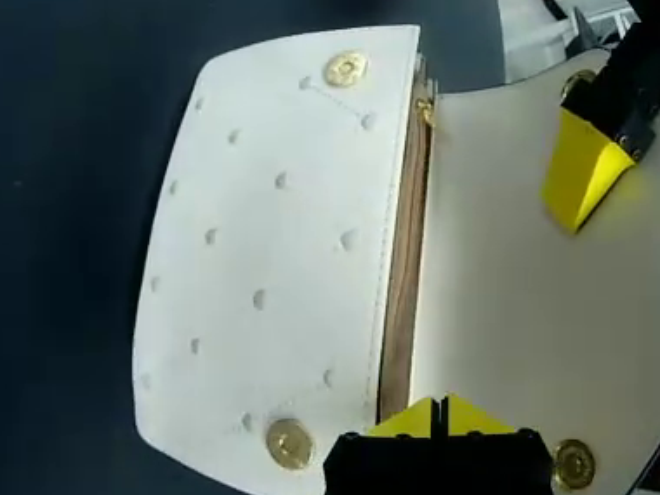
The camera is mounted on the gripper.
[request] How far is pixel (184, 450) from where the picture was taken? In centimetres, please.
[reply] Approximately 17.2 cm.
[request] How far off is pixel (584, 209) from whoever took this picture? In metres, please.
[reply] Roughly 0.105 m from the viewpoint.
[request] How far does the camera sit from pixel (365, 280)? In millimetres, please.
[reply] It's about 143 mm away.
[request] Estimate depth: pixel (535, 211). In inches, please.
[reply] Roughly 5.0 in.
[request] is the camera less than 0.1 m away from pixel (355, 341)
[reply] No
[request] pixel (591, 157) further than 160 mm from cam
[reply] No
